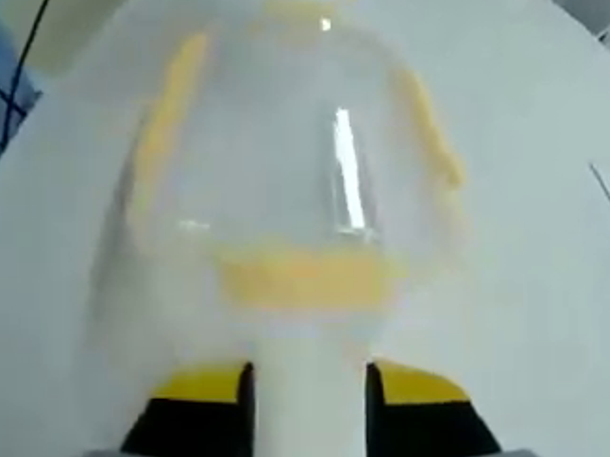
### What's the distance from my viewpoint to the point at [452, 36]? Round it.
50 cm

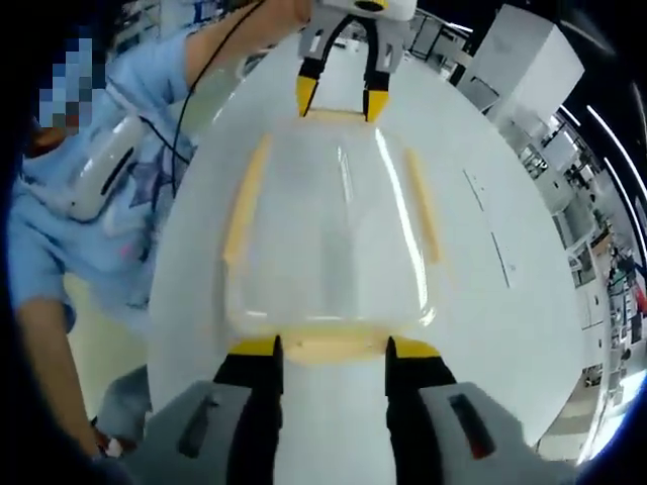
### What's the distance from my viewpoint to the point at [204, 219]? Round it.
24 cm

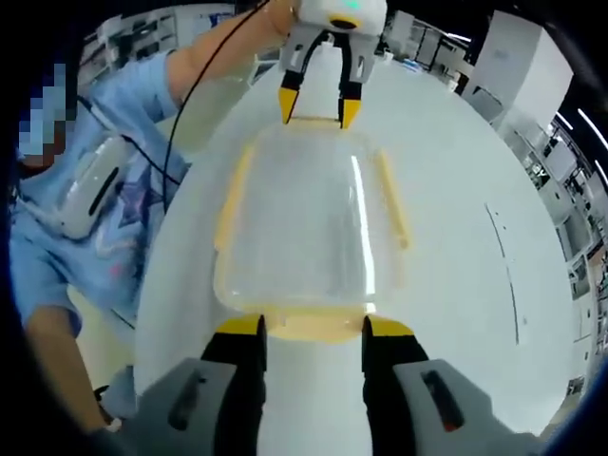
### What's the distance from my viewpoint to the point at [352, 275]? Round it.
21 cm

